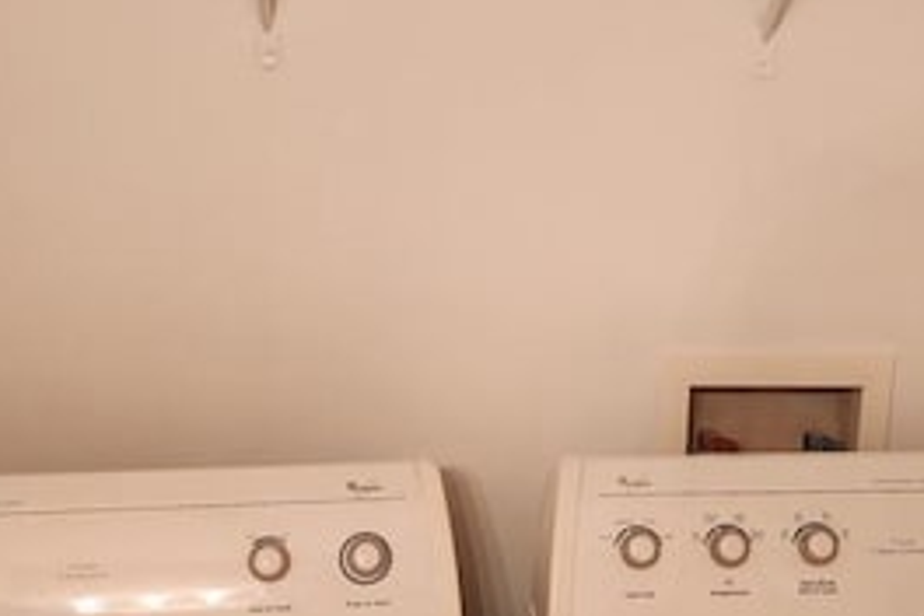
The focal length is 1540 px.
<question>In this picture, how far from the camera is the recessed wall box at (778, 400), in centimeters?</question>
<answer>163.9</answer>
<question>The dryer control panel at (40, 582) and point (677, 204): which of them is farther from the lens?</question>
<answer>point (677, 204)</answer>
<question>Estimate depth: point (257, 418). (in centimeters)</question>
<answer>157.4</answer>
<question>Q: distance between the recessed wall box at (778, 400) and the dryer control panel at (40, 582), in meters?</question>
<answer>0.768</answer>
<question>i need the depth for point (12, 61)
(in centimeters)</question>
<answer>143.2</answer>
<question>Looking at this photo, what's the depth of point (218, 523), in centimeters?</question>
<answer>137.6</answer>
